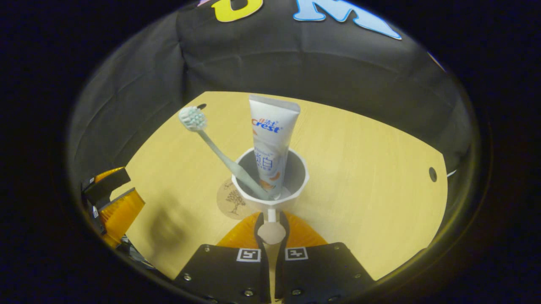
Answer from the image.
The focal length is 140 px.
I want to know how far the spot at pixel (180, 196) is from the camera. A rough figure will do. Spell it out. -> two hundred seventy-seven millimetres
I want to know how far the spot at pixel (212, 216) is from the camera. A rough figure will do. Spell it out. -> two hundred forty-one millimetres
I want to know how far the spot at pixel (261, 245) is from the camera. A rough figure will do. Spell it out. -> seventy-four millimetres
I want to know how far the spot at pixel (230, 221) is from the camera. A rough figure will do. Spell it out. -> two hundred thirty-three millimetres
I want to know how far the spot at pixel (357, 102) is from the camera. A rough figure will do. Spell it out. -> three hundred seventy-three millimetres
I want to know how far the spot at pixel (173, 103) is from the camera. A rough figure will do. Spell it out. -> seven hundred sixteen millimetres
